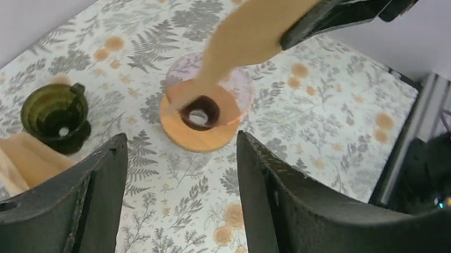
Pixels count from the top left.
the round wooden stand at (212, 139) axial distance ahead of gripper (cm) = 19.1
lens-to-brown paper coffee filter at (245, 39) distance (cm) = 19.9
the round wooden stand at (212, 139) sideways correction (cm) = 4.1 right
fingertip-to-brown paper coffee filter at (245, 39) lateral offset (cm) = 3.7 right
